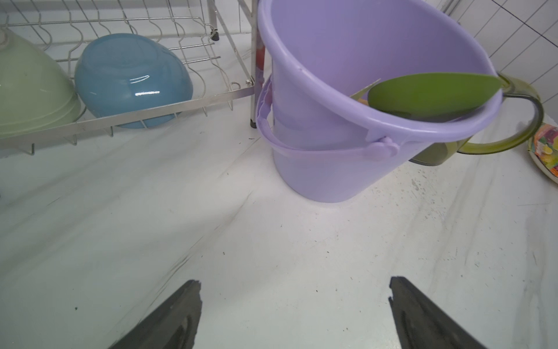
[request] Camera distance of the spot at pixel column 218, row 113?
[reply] Roughly 313 mm.
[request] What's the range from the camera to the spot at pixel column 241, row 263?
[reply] Roughly 226 mm.
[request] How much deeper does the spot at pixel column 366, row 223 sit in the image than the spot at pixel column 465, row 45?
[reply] Roughly 83 mm.
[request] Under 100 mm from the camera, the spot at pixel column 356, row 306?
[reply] No.
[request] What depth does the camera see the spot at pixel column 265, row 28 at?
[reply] Roughly 134 mm.
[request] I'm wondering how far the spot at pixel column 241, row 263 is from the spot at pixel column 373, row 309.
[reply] Roughly 163 mm.
